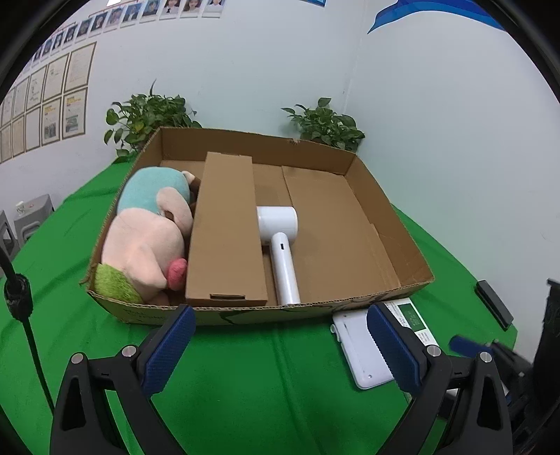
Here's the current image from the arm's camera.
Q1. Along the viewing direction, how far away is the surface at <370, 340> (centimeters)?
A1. 23

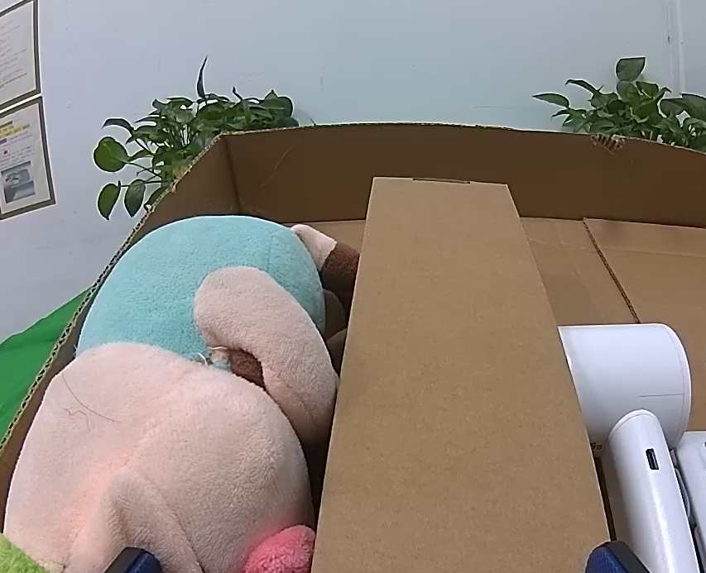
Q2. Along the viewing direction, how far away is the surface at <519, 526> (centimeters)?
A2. 12

